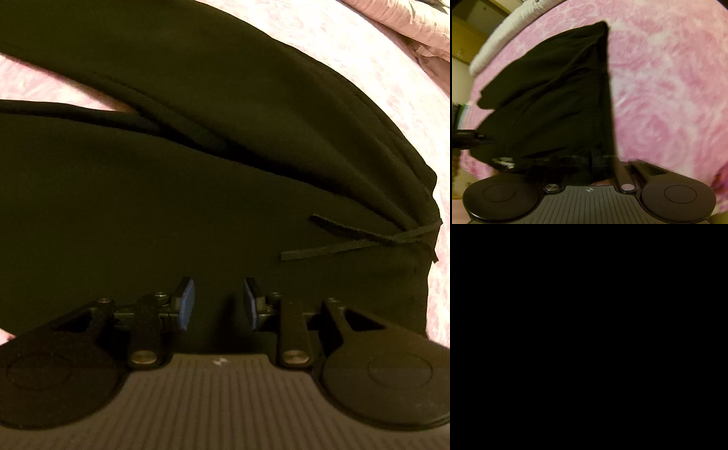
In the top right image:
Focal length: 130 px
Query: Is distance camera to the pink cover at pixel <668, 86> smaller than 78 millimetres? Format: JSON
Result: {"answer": false}
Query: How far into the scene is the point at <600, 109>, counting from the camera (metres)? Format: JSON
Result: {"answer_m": 0.169}
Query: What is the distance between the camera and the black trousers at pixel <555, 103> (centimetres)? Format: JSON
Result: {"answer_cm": 19.0}
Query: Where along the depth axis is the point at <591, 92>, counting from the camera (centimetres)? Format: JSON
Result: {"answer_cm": 18.0}
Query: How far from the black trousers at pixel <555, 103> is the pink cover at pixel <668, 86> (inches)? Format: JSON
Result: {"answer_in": 6.7}
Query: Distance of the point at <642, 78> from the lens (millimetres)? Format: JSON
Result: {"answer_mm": 174}
